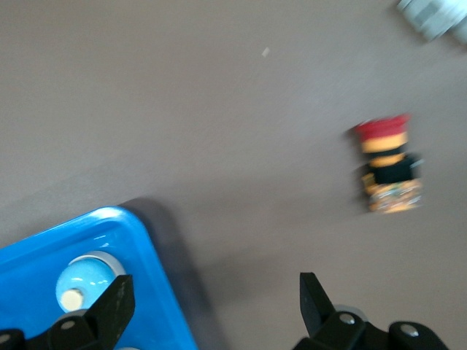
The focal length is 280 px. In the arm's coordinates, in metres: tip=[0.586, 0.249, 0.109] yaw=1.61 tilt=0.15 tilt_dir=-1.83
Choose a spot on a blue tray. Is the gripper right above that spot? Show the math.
Blue tray: pixel (33, 262)
Going straight down, the gripper lands at: (240, 228)
Gap right in the image ≈ -0.228 m
Gap up in the image ≈ -0.043 m
Image right, in the arm's axes = (cos(yaw), sin(yaw)) = (cos(1.61), sin(1.61)) = (-0.039, 0.999)
Image up, in the arm's axes = (-sin(yaw), cos(yaw)) = (-0.999, -0.039)
Move = gap right × image right + gap up × image up = -0.228 × (-0.039, 0.999) + (-0.043) × (-0.999, -0.039) = (0.052, -0.226) m
Target = tip + move = (0.586, 0.249) + (0.052, -0.226) = (0.638, 0.023) m
Length of the move = √(0.052² + (-0.226)²) = 0.232 m
Lined up (within 0.02 m)? 0.232 ≥ 0.02, so no
